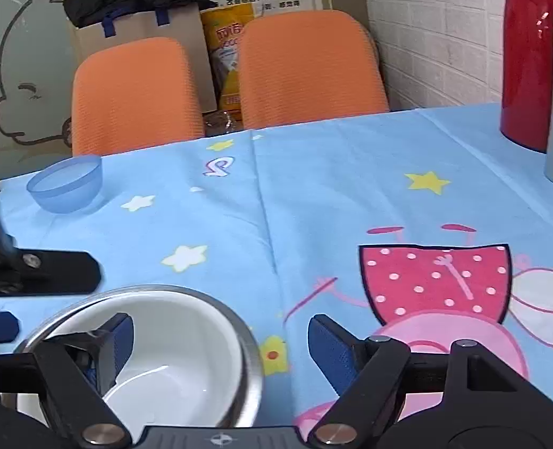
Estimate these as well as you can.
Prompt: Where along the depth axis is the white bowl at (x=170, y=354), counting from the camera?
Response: 21.3 cm

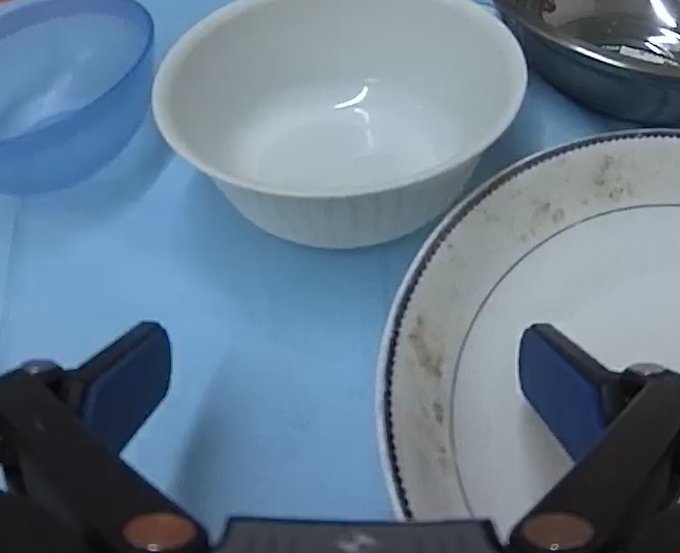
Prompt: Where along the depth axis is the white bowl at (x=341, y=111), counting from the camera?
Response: 24.9 cm

